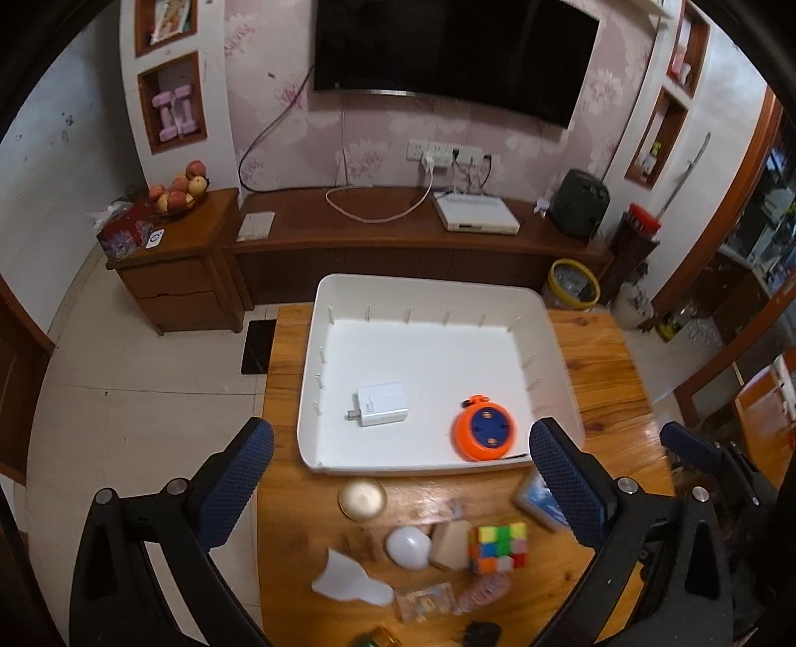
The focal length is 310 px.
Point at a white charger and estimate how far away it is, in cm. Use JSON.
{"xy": [382, 403], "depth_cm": 35.1}
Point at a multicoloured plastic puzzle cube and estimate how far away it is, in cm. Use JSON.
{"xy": [498, 549], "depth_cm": 24.1}
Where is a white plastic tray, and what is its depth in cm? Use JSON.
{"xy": [454, 342], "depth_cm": 44.6}
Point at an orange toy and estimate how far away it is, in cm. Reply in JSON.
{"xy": [485, 425], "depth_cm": 33.9}
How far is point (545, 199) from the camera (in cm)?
134.6
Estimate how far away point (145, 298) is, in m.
0.893
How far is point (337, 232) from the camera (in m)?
1.016
